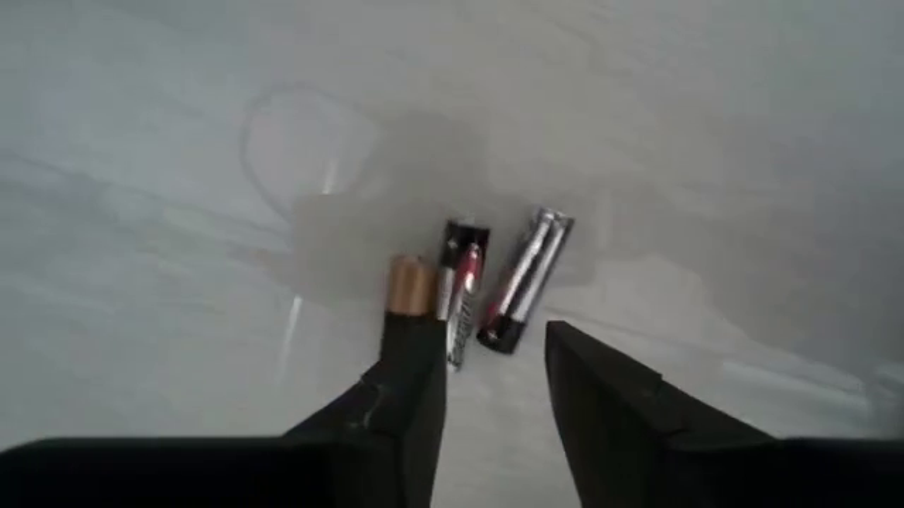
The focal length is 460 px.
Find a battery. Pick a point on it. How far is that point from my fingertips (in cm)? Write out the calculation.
Where the fingertips would meet: pixel (501, 334), depth ≈ 10.9 cm
Battery: pixel (531, 263), depth ≈ 14.8 cm
Forward = object depth - fingertip depth = 14.8 - 10.9 = 3.9 cm
Right of the fingertips ≈ 1.4 cm
Down from the fingertips ≈ -1.6 cm
Total distance = √(forward² + right² + down²) = √(3.9² + 1.4² + (-1.6)²) = 4.4 cm
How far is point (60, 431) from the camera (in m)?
0.167
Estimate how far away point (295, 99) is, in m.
0.142
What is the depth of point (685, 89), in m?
0.145
